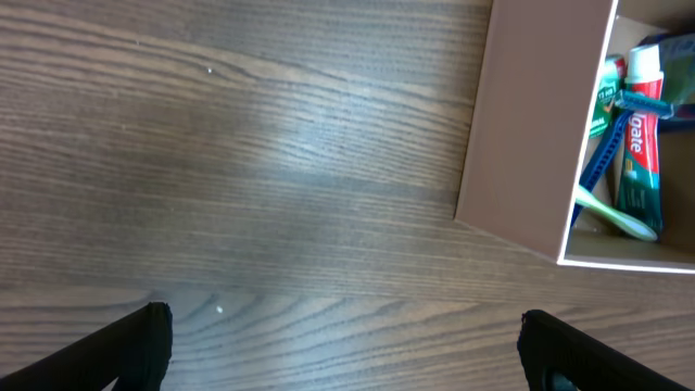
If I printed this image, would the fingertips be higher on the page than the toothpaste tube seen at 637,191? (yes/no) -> no
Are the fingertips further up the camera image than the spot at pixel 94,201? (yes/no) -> no
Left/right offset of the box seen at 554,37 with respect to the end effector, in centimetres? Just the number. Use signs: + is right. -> 11.7
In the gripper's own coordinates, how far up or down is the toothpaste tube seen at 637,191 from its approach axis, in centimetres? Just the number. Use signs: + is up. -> -5.0
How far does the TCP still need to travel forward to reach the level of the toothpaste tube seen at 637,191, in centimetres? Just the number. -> 18.8
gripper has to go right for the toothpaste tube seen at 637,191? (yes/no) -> yes
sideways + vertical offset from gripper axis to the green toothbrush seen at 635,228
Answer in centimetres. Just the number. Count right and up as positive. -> (23.8, -7.8)
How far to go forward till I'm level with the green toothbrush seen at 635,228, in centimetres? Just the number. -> 17.8
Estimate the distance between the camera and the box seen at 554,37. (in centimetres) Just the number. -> 19.8
